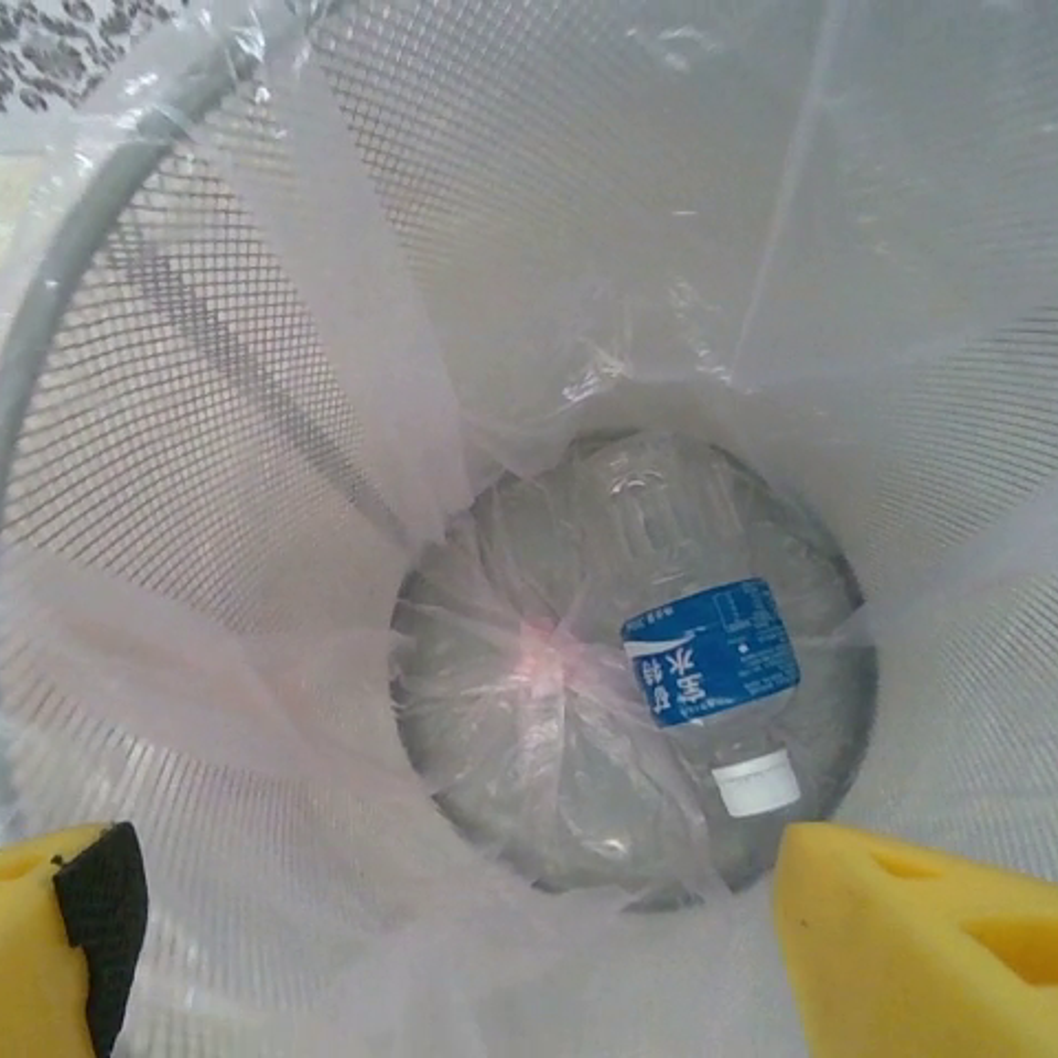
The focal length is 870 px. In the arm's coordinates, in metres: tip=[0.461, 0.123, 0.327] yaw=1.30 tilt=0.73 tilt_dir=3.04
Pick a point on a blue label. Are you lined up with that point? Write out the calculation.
Blue label: pixel (713, 651)
Where the gripper would land if lowered vertically: (559, 794)
Error right in the image ≈ 0.065 m
Error up in the image ≈ 0.054 m
Image right, in the arm's axes = (cos(yaw), sin(yaw)) = (cos(1.30), sin(1.30)) = (0.267, 0.964)
Image up, in the arm's axes = (-sin(yaw), cos(yaw)) = (-0.964, 0.267)
Move = error right × image right + error up × image up = 0.065 × (0.267, 0.964) + 0.054 × (-0.964, 0.267) = (-0.035, 0.077) m
Target = tip + move = (0.461, 0.123) + (-0.035, 0.077) = (0.426, 0.200) m
Length of the move = √((-0.035)² + 0.077²) = 0.085 m
Lined up (within 0.02 m)? 0.085 ≥ 0.02, so no
